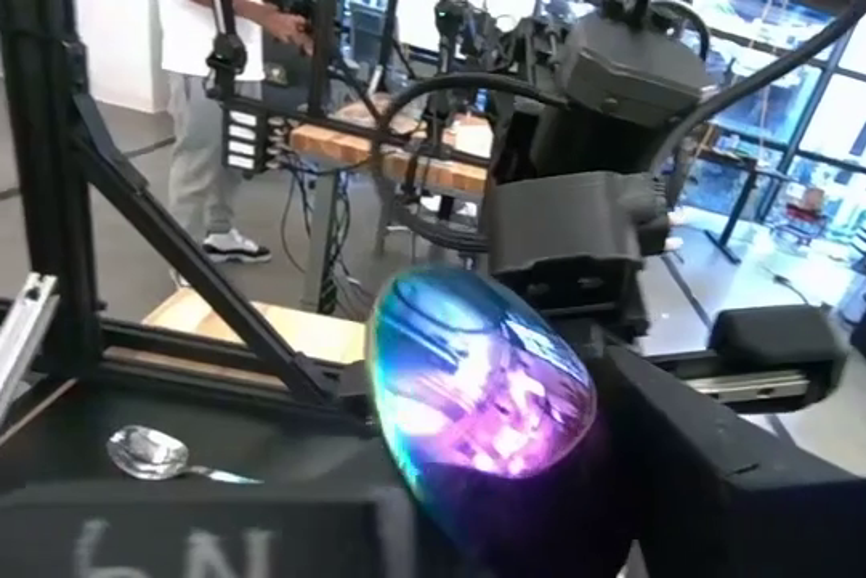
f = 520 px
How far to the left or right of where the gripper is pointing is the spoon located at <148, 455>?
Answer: Probably 0.302 metres to the left.
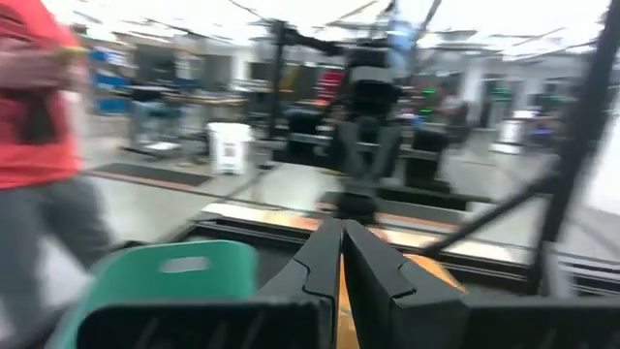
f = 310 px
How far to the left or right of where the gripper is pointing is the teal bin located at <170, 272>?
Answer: Probably 0.207 metres to the left.
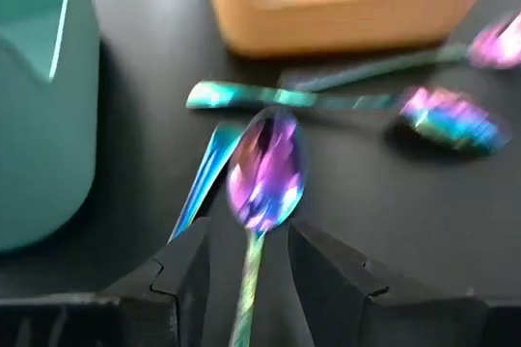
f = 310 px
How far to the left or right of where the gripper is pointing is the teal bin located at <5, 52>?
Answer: Probably 0.086 metres to the left.
